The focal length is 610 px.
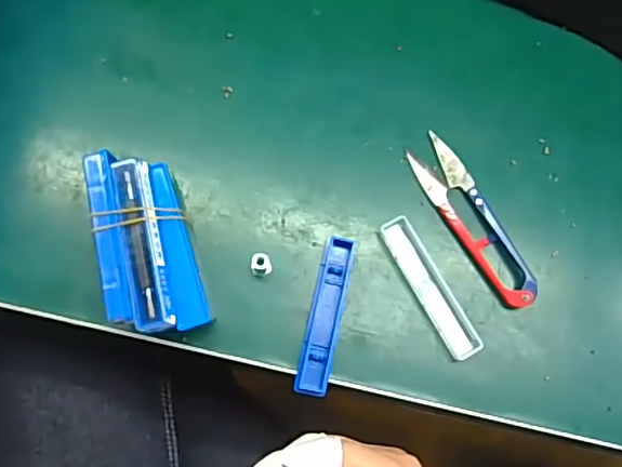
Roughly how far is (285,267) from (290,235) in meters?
0.020

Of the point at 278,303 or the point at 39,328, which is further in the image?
the point at 39,328

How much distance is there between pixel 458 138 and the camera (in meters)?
0.389

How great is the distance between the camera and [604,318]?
0.363 m

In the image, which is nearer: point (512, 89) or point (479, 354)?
point (479, 354)

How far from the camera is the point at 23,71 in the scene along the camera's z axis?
387 millimetres

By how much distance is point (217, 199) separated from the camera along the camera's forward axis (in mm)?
374

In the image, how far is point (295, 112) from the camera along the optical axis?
391 mm

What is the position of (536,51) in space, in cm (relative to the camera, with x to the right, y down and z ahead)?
(15.5, -12.4, 40.8)

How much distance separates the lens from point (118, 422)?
1.439 feet

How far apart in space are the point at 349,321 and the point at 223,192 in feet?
0.355

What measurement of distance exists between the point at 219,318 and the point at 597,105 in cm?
28.7

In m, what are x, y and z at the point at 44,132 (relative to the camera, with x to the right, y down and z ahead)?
(-0.153, -0.059, 0.378)

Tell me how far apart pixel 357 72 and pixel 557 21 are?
0.479 ft

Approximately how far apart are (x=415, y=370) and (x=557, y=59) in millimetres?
232

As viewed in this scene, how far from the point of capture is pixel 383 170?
38.3 centimetres

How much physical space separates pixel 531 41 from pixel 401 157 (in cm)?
12.8

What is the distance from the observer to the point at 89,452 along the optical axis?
0.426m

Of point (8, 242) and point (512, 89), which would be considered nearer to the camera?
point (8, 242)

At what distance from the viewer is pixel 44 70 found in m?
0.388

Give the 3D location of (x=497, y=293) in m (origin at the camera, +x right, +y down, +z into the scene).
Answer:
(0.115, 0.037, 0.366)
